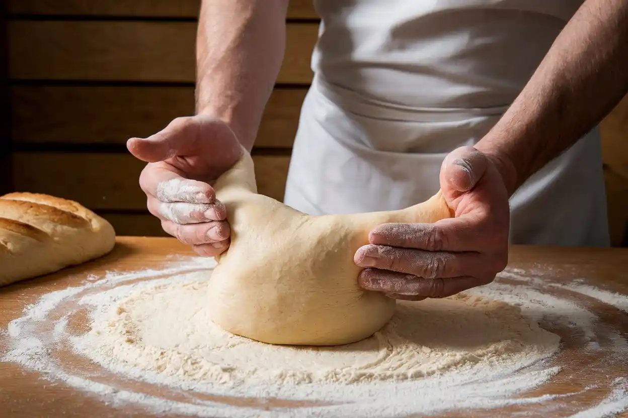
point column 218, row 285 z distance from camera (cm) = 102.5
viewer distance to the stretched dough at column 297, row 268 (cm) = 98.7
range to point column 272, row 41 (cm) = 132.7
